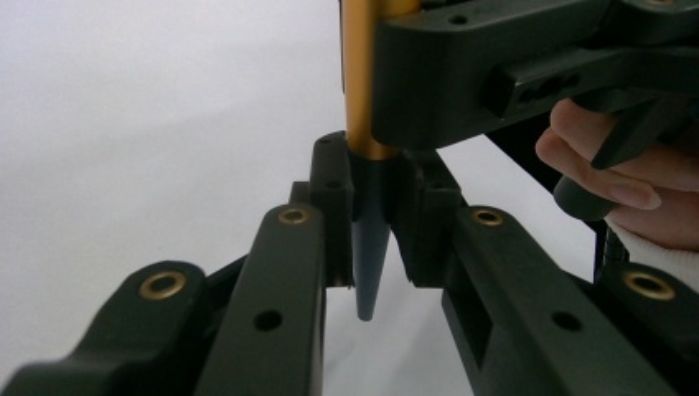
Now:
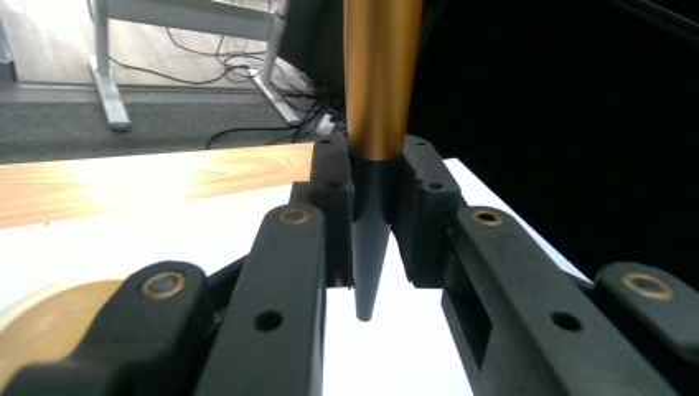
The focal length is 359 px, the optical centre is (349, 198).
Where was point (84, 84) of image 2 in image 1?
out of view
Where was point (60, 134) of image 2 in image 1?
out of view
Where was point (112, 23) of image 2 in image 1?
out of view
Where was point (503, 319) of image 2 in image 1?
on the gripper
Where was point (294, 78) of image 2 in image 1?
out of view
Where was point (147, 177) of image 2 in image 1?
out of view
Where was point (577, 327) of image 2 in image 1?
on the gripper
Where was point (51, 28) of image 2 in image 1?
out of view
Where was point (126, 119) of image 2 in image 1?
out of view
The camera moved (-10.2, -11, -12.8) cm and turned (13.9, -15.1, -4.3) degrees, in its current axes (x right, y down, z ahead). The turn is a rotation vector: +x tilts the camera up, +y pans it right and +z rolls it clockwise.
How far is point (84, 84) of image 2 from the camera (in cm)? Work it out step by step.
Match in image 1: out of view, so can't triangulate
Depth by eye ≈ 143.2 cm
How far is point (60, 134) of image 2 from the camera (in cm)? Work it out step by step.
Match in image 1: out of view, so can't triangulate
Depth by eye ≈ 120.5 cm
